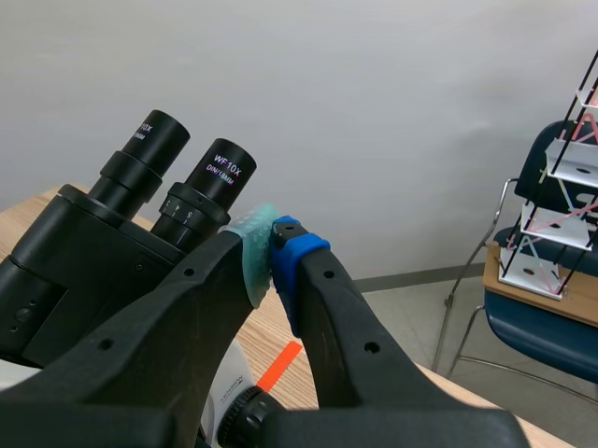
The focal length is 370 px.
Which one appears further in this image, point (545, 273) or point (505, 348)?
point (505, 348)

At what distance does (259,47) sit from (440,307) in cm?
118.3

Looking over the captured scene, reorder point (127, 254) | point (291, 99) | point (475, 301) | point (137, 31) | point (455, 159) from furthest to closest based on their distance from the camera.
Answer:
point (475, 301) → point (455, 159) → point (291, 99) → point (137, 31) → point (127, 254)

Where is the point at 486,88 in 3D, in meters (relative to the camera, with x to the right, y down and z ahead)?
(0.531, -0.393, 1.061)

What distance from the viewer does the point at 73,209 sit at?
0.152 metres

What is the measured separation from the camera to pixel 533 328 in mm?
909

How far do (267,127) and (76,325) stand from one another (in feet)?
2.966

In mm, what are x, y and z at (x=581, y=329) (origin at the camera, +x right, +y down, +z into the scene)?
(699, 273, 910)

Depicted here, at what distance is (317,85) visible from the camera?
0.965 m

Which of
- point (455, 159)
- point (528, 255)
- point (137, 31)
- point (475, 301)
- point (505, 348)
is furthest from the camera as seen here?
point (475, 301)

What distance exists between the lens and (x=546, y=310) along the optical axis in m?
0.956

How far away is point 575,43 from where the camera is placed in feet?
3.315

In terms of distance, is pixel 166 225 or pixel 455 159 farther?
pixel 455 159

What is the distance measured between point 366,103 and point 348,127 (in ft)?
0.274

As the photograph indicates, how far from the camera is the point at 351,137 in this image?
1.094 m

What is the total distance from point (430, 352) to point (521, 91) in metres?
0.916

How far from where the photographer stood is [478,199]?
130.9 centimetres

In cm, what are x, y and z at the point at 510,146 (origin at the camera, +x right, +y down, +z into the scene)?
(67.0, -24.8, 118.1)

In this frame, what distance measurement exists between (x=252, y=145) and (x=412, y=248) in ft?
2.573

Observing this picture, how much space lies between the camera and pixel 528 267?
1042mm

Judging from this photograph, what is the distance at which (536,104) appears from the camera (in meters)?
1.101

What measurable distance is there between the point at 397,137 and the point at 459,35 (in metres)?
0.319
